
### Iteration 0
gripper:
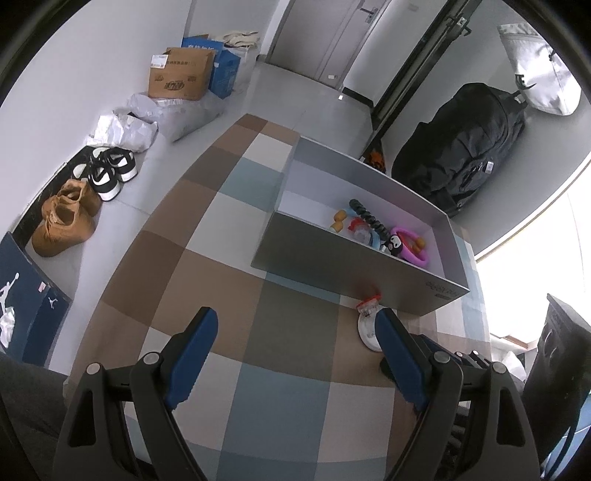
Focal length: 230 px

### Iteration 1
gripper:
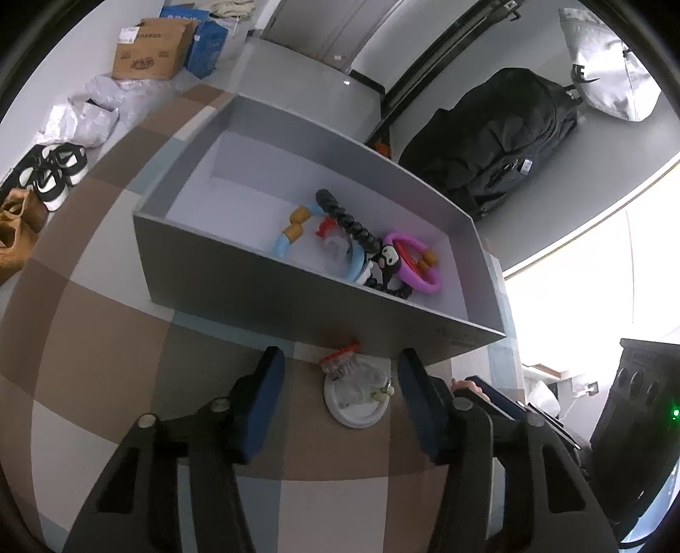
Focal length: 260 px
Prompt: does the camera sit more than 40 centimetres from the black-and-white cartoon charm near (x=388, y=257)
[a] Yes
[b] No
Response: b

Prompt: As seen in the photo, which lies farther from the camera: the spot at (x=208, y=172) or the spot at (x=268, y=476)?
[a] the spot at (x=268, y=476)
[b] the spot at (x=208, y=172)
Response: b

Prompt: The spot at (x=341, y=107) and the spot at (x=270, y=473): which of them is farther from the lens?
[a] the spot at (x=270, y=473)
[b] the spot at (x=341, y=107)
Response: b

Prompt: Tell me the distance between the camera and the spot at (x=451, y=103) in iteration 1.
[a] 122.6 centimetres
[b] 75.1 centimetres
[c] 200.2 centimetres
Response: b

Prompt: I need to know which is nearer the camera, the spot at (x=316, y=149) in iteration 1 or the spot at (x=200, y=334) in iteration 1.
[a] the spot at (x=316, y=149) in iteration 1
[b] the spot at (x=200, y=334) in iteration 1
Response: b

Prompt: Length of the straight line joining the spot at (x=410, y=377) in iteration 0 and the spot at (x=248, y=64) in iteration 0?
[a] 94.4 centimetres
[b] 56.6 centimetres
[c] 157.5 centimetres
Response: c

